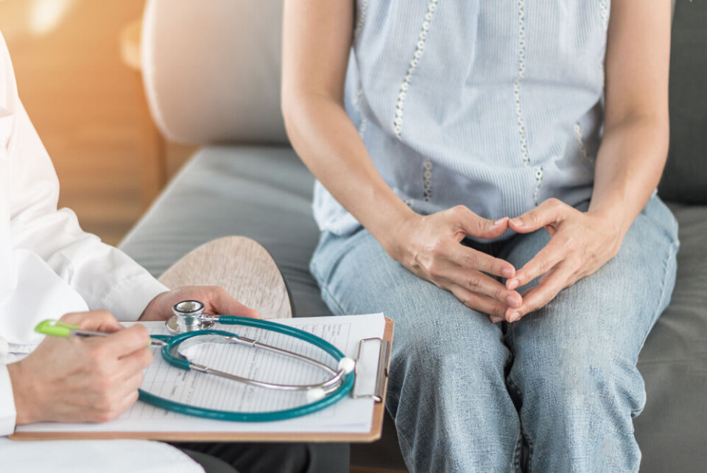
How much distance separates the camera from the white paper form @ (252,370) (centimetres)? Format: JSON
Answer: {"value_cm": 96.3}
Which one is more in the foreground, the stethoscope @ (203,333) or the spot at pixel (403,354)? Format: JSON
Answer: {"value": "stethoscope @ (203,333)"}
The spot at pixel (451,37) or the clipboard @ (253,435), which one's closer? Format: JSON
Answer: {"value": "clipboard @ (253,435)"}
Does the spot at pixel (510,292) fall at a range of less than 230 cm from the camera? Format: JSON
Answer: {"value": true}
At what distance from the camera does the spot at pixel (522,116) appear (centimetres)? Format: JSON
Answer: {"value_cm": 129.9}
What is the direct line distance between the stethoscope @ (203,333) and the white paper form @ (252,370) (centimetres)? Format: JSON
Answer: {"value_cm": 5.8}
